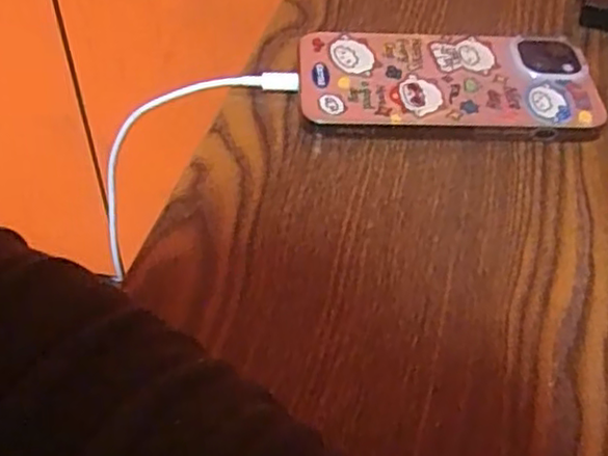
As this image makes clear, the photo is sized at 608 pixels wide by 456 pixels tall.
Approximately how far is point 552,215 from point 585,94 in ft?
0.235

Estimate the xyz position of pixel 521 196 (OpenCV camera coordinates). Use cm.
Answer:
(9.4, -1.3, 30.3)

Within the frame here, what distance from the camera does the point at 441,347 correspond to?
0.253 meters

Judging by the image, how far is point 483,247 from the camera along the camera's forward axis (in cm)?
28.3

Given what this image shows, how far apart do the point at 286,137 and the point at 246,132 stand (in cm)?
1.8

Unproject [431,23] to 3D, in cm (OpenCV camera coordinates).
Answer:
(7.0, -11.2, 38.8)

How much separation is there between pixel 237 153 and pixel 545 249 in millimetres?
137

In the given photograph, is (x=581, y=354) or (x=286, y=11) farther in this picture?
(x=286, y=11)

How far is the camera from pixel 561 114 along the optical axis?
0.322 metres

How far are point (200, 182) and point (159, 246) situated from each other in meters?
0.037

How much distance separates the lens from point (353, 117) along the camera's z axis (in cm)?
31.9

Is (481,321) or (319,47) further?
(319,47)

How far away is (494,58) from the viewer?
1.125ft

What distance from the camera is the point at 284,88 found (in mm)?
339

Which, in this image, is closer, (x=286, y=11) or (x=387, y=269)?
(x=387, y=269)

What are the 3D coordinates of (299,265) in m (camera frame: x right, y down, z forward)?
(-0.002, 0.015, 0.276)

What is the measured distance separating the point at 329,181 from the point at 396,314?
7.0 centimetres

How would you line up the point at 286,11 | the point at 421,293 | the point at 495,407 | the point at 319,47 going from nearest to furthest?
the point at 495,407
the point at 421,293
the point at 319,47
the point at 286,11

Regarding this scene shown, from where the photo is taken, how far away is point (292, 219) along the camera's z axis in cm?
29.1

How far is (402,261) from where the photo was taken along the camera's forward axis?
0.277m

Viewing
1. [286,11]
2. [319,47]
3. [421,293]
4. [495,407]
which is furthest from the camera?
[286,11]

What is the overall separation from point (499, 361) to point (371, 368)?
4.7 cm

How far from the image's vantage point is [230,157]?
31.0 cm
